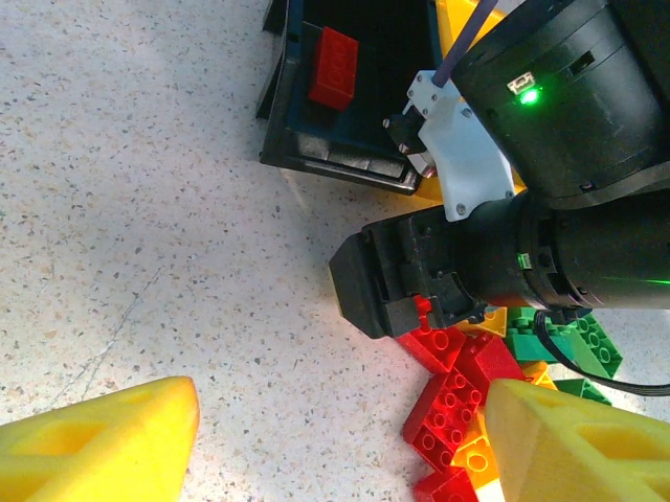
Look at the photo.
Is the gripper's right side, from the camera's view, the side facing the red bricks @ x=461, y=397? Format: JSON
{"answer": "yes"}
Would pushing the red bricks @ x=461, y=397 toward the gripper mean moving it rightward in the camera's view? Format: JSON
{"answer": "no"}
